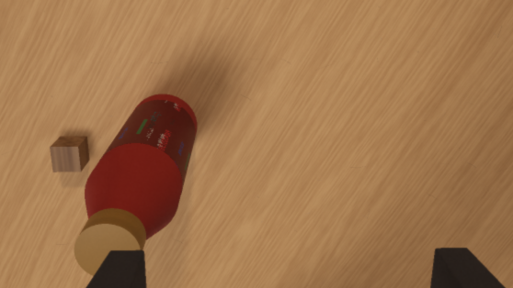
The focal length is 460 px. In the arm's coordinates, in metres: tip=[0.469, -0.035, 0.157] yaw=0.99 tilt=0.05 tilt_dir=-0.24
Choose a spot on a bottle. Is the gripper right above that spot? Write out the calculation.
Bottle: at (137, 180)
Where the gripper would land: (256, 53)
Offset right in the picture: about -0.065 m
Offset up in the picture: about -0.040 m
Picture right, in the arm's axes = (cos(yaw), sin(yaw)) = (cos(0.99), sin(0.99)) = (0.549, 0.836)
Picture up, in the arm's axes = (-sin(yaw), cos(yaw)) = (-0.836, 0.549)
Move = offset right * picture right + offset up * picture up = -0.065 * (0.549, 0.836) + (-0.040) * (-0.836, 0.549) = (-0.002, -0.076) m
Goal = tip + move = (0.469, -0.035) + (-0.002, -0.076) = (0.467, -0.111) m
Length of the move = sqrt((-0.002)^2 + (-0.076)^2) = 0.076 m
Lined up (within 0.02 m)? 0.076 >= 0.02, so no
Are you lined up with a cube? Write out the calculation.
Cube: at (70, 154)
Where the gripper would land: (256, 53)
Offset right in the picture: about -0.140 m
Offset up in the picture: about -0.074 m
Picture right, in the arm's axes = (cos(yaw), sin(yaw)) = (cos(0.99), sin(0.99)) = (0.549, 0.836)
Picture up, in the arm's axes = (-sin(yaw), cos(yaw)) = (-0.836, 0.549)
Move = offset right * picture right + offset up * picture up = -0.140 * (0.549, 0.836) + (-0.074) * (-0.836, 0.549) = (-0.015, -0.158) m
Goal = tip + move = (0.469, -0.035) + (-0.015, -0.158) = (0.454, -0.193) m
Length of the move = sqrt((-0.015)^2 + (-0.158)^2) = 0.159 m
Lined up (within 0.02 m)? 0.159 >= 0.02, so no
